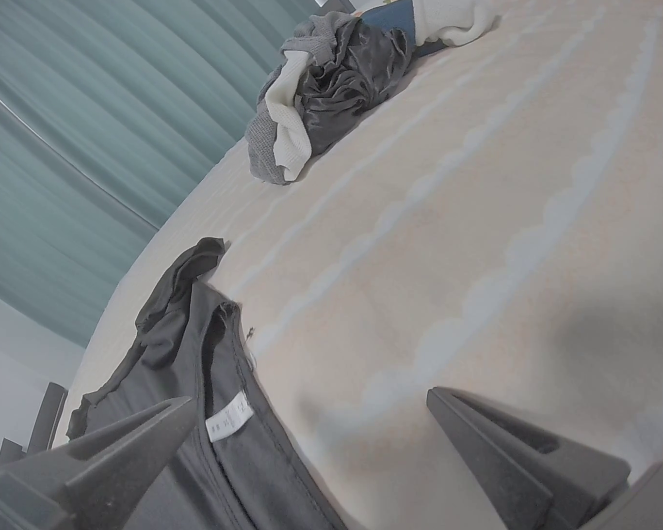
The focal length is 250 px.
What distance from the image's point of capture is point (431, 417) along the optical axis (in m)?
0.08

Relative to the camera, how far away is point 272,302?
0.18 m

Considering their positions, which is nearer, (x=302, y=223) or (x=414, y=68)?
(x=302, y=223)

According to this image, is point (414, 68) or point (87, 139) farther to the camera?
point (87, 139)

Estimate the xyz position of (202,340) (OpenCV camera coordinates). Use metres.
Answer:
(-0.101, 0.060, 0.178)

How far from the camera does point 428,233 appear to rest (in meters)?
0.13

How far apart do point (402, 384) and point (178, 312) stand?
245 mm

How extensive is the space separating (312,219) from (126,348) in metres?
0.43

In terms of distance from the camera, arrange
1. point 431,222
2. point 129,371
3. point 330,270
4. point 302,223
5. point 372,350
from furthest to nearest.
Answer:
point 129,371 → point 302,223 → point 330,270 → point 431,222 → point 372,350

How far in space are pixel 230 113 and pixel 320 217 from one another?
147.5 centimetres

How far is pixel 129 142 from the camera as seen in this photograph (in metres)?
1.12

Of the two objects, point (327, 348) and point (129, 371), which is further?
point (129, 371)

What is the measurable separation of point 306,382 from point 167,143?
1649 mm

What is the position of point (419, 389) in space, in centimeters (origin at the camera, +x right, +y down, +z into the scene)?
(3.5, 4.8, 9.0)

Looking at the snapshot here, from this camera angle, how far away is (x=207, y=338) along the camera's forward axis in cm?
18.7

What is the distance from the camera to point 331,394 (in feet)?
0.36

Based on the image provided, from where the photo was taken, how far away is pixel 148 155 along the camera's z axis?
1.21 metres

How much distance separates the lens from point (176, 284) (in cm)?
25.1

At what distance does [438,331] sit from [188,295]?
10.17 inches

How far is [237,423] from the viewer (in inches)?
4.92

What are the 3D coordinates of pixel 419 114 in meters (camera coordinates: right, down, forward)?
(0.085, -0.141, 0.212)

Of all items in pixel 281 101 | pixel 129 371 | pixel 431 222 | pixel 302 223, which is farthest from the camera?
pixel 129 371

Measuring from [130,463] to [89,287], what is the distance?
92.64 inches
